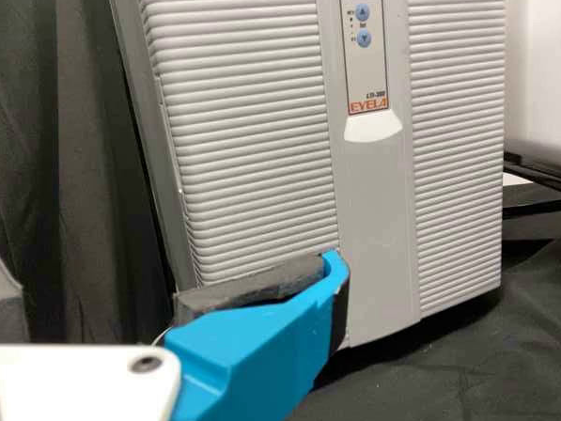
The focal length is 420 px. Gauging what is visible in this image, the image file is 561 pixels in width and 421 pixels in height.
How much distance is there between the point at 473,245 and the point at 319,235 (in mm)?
157

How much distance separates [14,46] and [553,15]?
0.632 m

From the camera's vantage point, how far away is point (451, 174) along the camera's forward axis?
36.6 centimetres

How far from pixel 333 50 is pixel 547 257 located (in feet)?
1.139

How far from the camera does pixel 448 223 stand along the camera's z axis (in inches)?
14.71

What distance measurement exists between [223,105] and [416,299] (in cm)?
23.3

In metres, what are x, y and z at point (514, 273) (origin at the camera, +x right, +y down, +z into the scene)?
(0.243, 0.066, 0.446)

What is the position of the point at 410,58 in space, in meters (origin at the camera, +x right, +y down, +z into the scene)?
(0.101, -0.118, 0.332)

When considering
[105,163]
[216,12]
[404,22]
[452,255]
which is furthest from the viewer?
[105,163]

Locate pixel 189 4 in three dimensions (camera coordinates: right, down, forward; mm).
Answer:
(-58, -132, 272)

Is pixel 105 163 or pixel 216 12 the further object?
pixel 105 163

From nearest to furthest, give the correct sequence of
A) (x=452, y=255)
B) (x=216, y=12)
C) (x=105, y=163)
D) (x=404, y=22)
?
(x=216, y=12) < (x=404, y=22) < (x=452, y=255) < (x=105, y=163)

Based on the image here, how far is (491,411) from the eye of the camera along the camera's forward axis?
1.016ft

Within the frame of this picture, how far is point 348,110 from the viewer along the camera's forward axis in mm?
322

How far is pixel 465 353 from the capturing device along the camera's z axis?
0.362 meters

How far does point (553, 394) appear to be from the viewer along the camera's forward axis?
31.3 cm

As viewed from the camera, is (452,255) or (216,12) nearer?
(216,12)

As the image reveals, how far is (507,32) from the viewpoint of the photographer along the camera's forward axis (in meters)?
0.402

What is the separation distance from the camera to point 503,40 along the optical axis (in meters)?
0.361

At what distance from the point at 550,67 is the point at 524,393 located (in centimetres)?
27.0

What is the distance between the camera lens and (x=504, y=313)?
1.308ft

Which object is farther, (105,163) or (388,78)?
(105,163)

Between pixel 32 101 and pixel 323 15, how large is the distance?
1.551 feet
